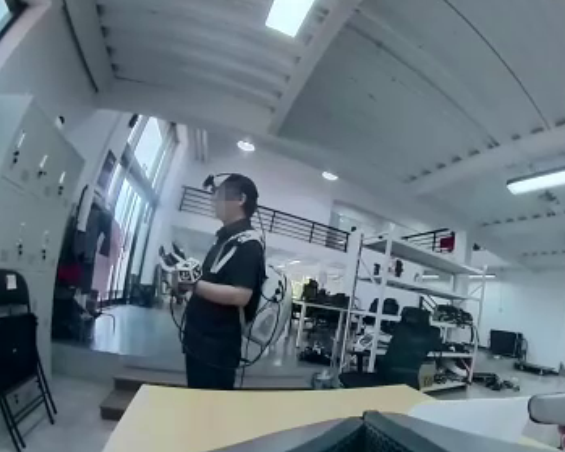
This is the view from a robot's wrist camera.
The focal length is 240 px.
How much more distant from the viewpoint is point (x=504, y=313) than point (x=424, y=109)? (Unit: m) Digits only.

1.80

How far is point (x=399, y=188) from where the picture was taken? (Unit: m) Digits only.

3.07

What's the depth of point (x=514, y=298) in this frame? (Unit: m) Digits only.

3.65

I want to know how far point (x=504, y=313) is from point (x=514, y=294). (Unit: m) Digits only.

0.52

